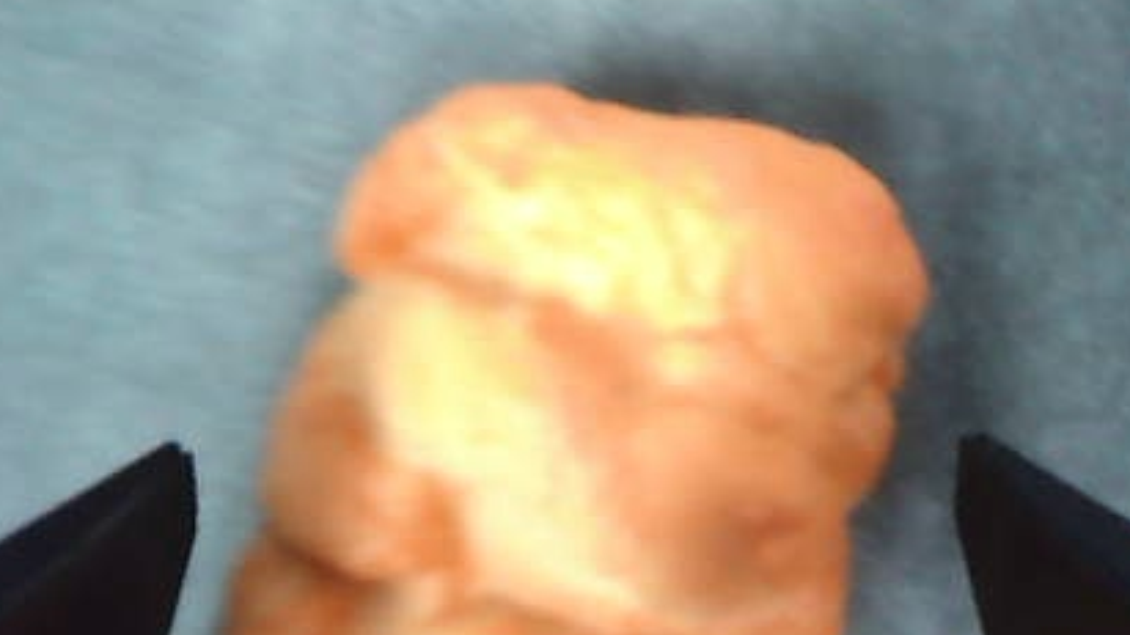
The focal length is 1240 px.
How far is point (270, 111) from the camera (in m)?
0.15
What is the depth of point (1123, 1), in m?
0.14
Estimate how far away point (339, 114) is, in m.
0.15
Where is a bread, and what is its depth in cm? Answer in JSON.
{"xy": [581, 493], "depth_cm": 9.9}
